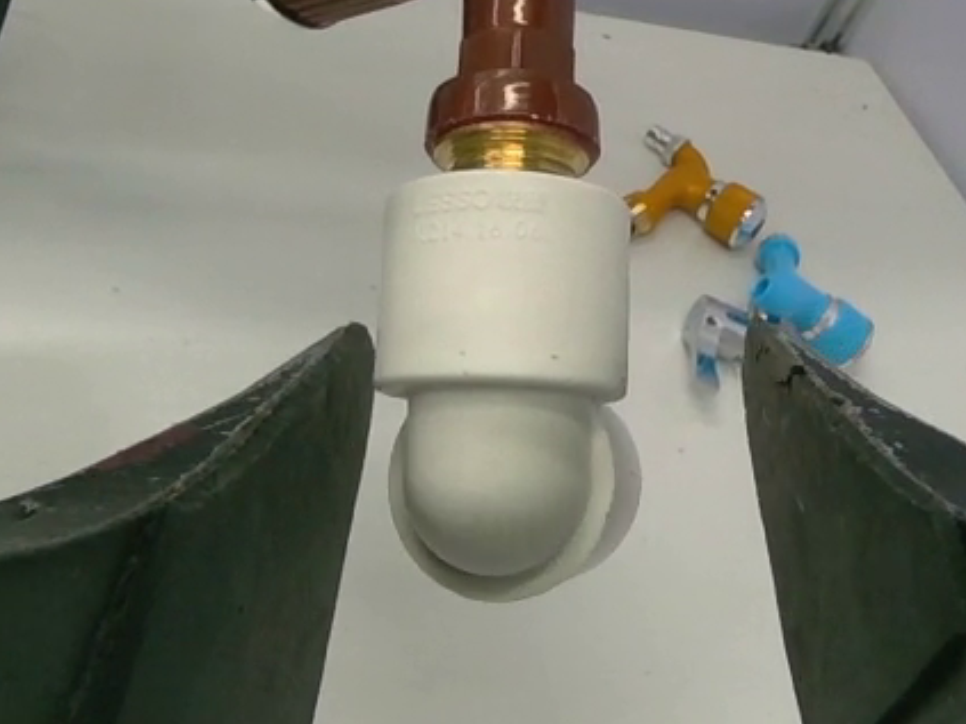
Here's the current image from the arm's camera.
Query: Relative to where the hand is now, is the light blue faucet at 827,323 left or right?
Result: Pretty sure it's right.
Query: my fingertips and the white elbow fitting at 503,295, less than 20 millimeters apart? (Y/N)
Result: N.
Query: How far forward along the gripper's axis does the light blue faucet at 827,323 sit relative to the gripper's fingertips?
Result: Estimated 21.3 centimeters.
